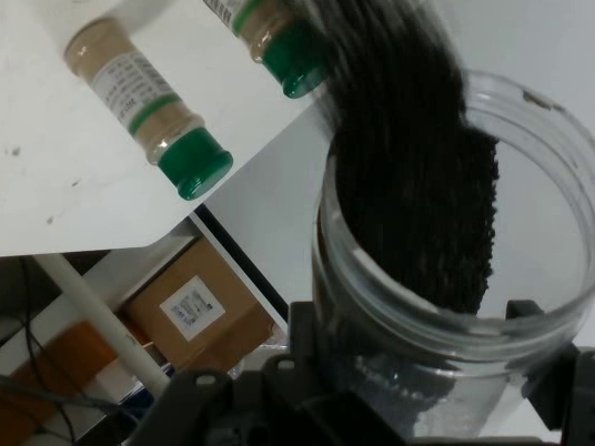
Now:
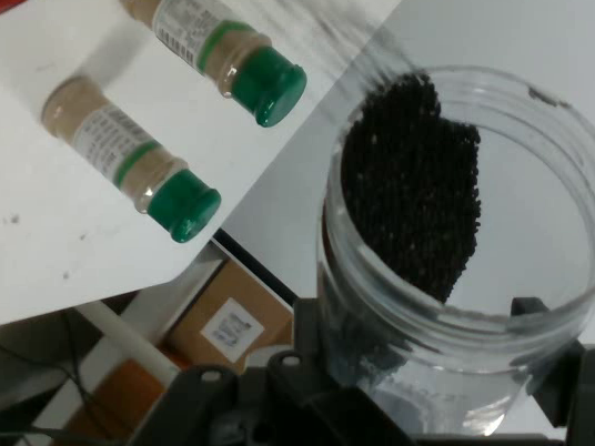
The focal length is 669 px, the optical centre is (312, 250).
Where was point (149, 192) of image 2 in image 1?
[163, 144]
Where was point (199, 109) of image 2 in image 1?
[212, 75]
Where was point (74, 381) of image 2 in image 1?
[26, 332]
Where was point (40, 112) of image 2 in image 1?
[64, 47]
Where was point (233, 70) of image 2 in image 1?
[268, 36]
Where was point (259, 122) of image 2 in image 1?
[285, 92]
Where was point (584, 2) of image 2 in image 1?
[591, 41]
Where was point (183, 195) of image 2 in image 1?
[197, 153]
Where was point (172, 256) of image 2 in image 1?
[154, 221]
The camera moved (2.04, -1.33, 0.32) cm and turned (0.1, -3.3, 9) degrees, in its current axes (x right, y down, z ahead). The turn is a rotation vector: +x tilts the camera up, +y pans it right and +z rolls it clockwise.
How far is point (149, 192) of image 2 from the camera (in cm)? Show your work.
Same point in image 1: (163, 144)
Lens distortion: small
Corrected for the turn = (163, 144) rotated by (-0.1, 3.3, -9) degrees = (188, 168)
Disparity in x = 188 − 149 = 39 px
Pixels from centre = 188 − 312 = -124 px
Depth = (focal length × move right − pixels from centre × move ahead) ÷ disparity = (669 × 2.04 − (-124) × 0.32) ÷ 39 = (1364.76 − (-39.68)) ÷ 39 = 1404.44 ÷ 39 = 36.0 cm
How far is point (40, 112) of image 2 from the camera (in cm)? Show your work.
Same point in image 1: (64, 47)
Lens distortion: small
Corrected for the turn = (64, 47) rotated by (-0.1, 3.3, -9) degrees = (79, 90)
Disparity in x = 79 − 40 = 39 px
Pixels from centre = 79 − 312 = -233 px
Depth = (focal length × move right − pixels from centre × move ahead) ÷ disparity = (669 × 2.04 − (-233) × 0.32) ÷ 39 = (1364.76 − (-74.56)) ÷ 39 = 1439.32 ÷ 39 = 36.9 cm
